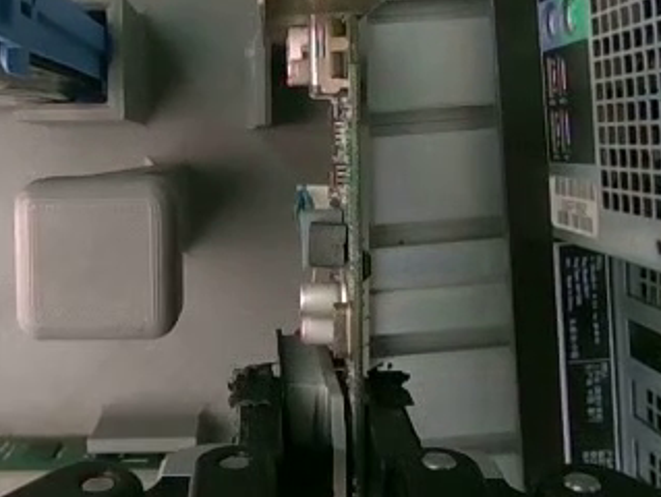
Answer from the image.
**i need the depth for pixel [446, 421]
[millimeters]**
305mm.

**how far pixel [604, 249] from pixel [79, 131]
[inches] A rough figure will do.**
7in.

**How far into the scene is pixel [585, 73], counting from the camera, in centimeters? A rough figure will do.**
24cm.

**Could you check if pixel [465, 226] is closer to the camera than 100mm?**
Nope.

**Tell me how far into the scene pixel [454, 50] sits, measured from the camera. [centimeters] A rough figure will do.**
29cm.

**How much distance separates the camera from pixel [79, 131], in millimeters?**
277mm.

